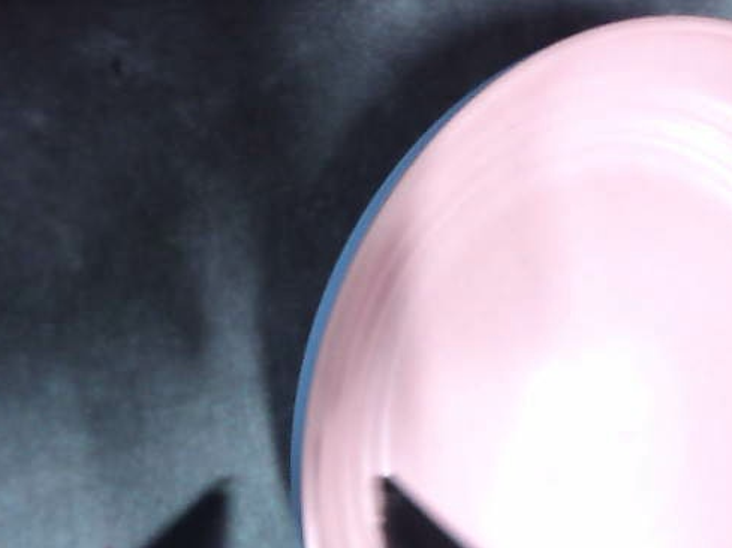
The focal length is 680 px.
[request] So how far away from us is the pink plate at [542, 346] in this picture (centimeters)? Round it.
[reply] 18
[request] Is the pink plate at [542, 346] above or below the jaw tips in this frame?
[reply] above
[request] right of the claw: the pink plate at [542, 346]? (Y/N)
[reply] Y
